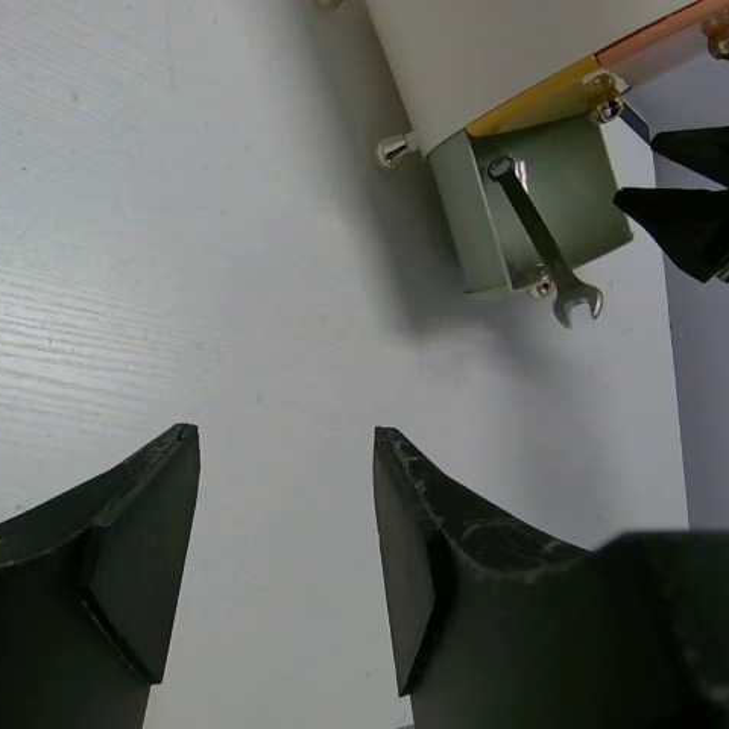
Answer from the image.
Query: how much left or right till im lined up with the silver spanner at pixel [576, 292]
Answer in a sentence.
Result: The side offset from the fingertips to the silver spanner at pixel [576, 292] works out to 206 mm to the right.
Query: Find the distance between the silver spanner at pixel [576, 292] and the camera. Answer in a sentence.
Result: Looking through the camera, the silver spanner at pixel [576, 292] is about 445 mm away.
